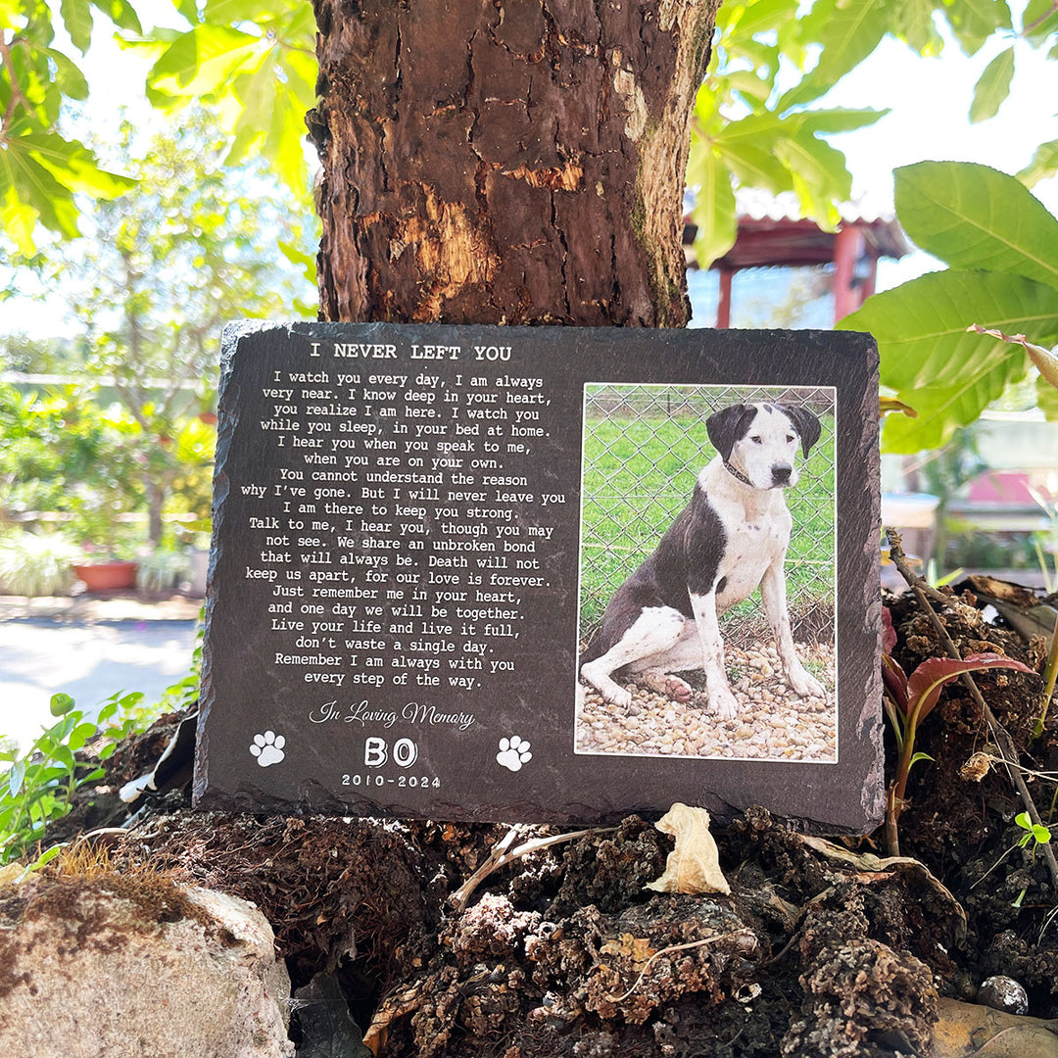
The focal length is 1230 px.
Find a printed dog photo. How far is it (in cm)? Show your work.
Position in the image: (708, 574)
Edge pixels: (708, 387), (708, 755)
Size in the image = 755 - 387 = 368 px
Real size ≈ 13.7 cm
Distance = focal length * real size / size in the image = 1230 * 13.7 / 368 = 45.8 cm
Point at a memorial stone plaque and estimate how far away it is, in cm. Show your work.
Position in the image: (544, 572)
Edge pixels: (211, 572), (877, 572)
Size in the image = 877 - 211 = 666 px
Real size ≈ 24.8 cm
Distance = focal length * real size / size in the image = 1230 * 24.8 / 666 = 45.8 cm
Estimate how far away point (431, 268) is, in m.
0.489
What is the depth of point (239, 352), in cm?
47.5
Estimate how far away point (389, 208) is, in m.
0.488
